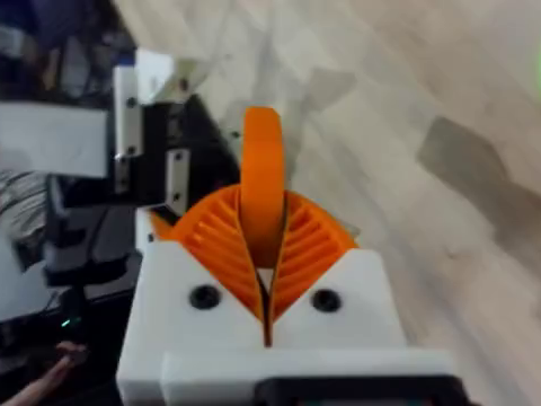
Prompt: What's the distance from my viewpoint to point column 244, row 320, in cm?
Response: Roughly 13cm

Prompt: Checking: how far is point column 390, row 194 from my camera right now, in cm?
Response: Roughly 37cm

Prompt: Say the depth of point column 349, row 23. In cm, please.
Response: Roughly 39cm

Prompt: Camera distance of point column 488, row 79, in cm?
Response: Roughly 30cm

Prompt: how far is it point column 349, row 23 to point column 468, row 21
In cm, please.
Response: Roughly 11cm

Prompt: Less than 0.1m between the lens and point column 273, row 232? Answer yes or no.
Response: No

